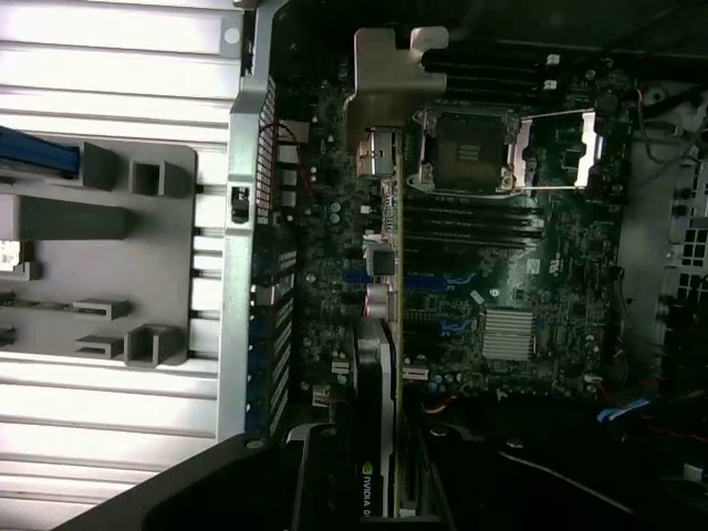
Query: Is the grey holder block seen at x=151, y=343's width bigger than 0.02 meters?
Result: Yes
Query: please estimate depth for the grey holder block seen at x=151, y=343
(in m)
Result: 0.406 meters
